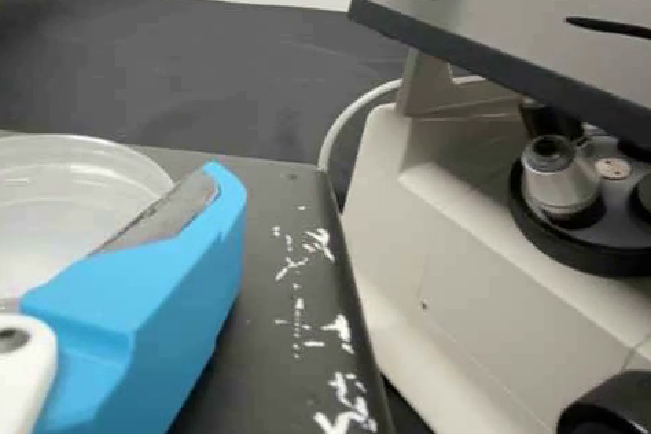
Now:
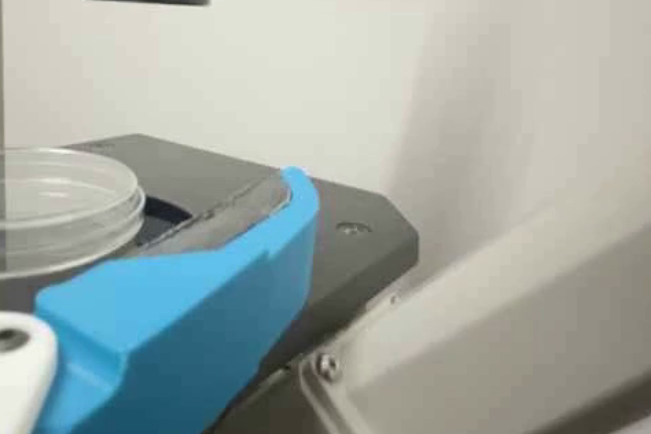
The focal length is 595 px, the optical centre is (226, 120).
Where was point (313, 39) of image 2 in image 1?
out of view
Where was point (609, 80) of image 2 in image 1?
out of view
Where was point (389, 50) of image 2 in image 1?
out of view
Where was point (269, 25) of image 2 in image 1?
out of view
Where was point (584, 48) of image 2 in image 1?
out of view
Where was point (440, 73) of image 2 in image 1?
out of view
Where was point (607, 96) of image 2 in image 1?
out of view
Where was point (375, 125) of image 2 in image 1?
out of view
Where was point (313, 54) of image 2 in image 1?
out of view
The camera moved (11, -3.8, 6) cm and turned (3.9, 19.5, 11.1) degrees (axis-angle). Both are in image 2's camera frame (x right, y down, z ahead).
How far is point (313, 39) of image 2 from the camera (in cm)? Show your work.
Same point in image 1: out of view, so can't triangulate
Estimated depth: about 40.2 cm
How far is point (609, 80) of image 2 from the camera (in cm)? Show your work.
Same point in image 1: out of view, so can't triangulate
Estimated depth: about 31.7 cm
